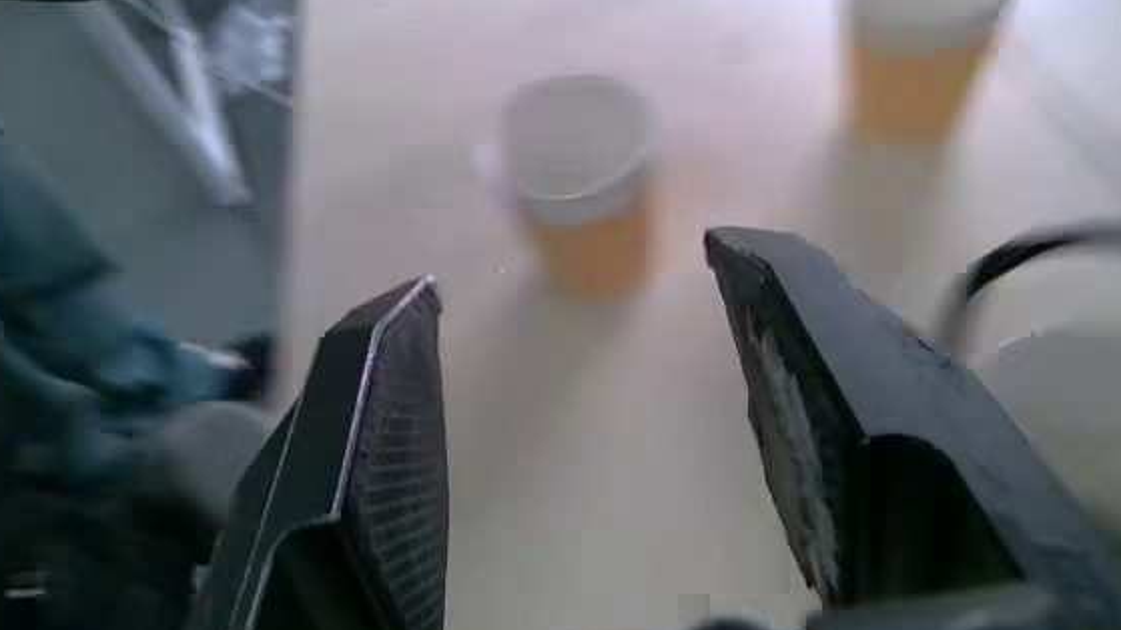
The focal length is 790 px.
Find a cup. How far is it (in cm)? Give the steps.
Position in the image: (600, 211)
Endpoints: (504, 188), (648, 188)
Size in the image = 648 − 504 = 144 px
Real size ≈ 5.7 cm
Depth = focal length × real size / size in the image = 790 × 5.7 / 144 = 31.3 cm
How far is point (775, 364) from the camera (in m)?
0.08
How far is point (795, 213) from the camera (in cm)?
36.3
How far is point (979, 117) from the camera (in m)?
0.38
